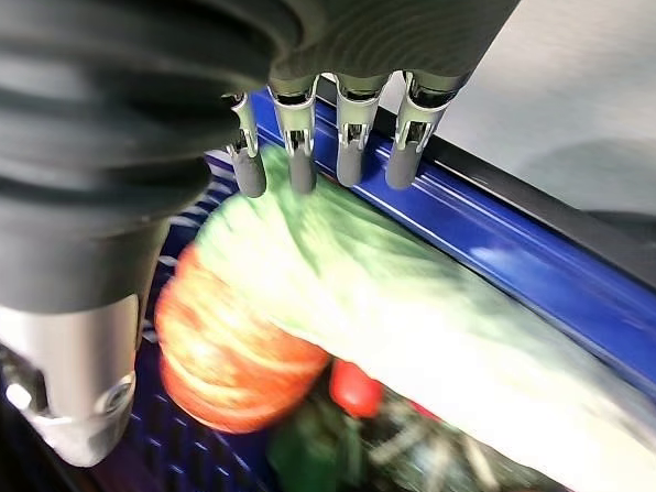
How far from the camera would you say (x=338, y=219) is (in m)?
0.18

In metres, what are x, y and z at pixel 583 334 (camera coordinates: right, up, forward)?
(0.109, -0.038, 0.150)

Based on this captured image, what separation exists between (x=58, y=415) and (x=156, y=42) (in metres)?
0.07

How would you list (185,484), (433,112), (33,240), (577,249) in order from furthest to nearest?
1. (185,484)
2. (577,249)
3. (433,112)
4. (33,240)

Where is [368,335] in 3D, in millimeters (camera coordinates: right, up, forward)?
(20, -44, 170)

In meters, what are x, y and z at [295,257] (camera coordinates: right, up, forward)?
(-0.017, -0.006, 0.176)

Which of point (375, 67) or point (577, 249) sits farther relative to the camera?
point (577, 249)

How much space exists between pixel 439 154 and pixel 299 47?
116mm

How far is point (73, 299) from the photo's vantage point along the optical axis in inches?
2.31

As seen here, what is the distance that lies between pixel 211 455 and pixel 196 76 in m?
0.31

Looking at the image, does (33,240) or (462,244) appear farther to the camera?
(462,244)

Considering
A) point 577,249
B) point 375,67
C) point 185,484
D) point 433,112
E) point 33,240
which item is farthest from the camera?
point 185,484

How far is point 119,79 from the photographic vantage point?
41 mm

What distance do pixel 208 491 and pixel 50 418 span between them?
245 mm

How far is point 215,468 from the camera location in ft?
0.90

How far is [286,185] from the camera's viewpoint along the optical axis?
0.18 m

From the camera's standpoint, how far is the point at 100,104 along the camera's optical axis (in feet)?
0.14

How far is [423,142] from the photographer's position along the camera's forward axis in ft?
0.44

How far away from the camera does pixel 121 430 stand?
0.282ft

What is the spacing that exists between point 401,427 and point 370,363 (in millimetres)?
174

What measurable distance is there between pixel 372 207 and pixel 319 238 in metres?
0.03

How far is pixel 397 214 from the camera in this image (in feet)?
0.57

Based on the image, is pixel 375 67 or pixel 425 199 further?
pixel 425 199
